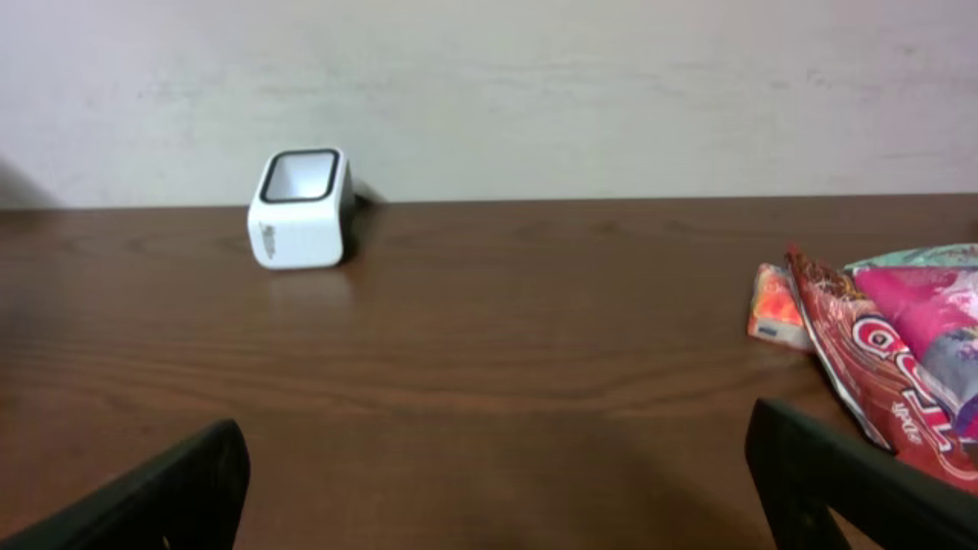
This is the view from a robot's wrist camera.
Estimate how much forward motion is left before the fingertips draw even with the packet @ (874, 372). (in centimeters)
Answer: About 17.8 cm
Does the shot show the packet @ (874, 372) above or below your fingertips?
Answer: Above
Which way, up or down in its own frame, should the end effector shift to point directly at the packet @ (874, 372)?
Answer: Down
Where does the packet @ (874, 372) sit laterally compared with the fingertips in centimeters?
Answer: Right by 23.7 cm
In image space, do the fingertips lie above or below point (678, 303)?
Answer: Below
